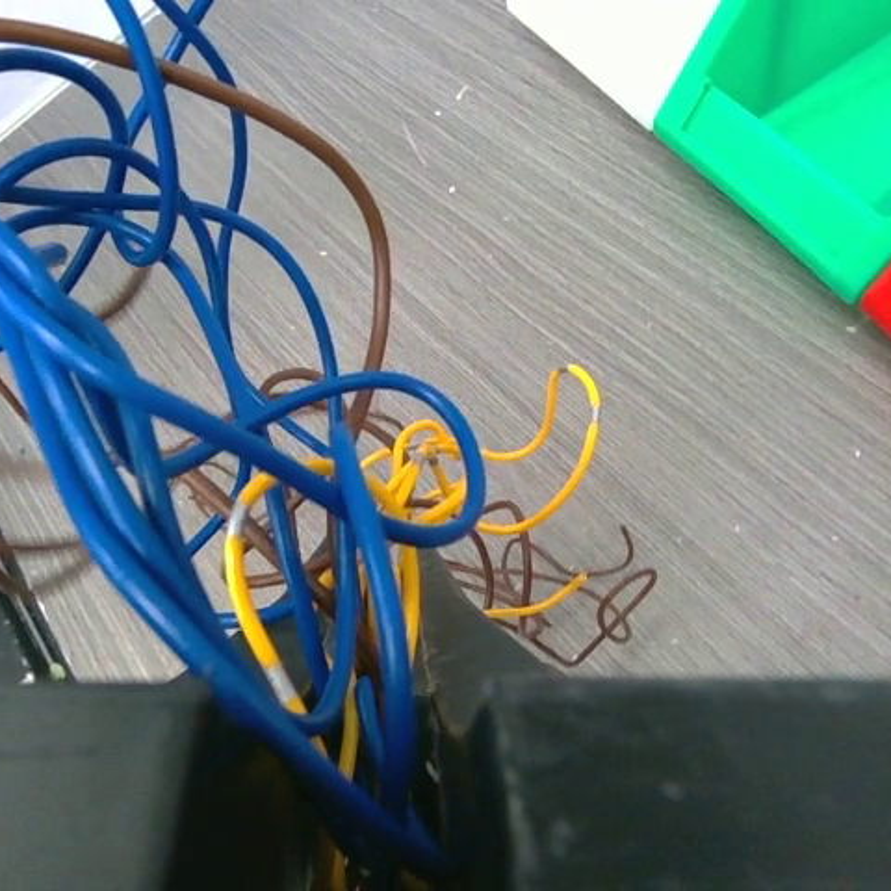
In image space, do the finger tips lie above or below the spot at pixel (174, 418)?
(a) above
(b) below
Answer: b
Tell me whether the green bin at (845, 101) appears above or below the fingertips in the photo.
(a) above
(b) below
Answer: a
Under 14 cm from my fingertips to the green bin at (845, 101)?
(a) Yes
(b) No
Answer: b
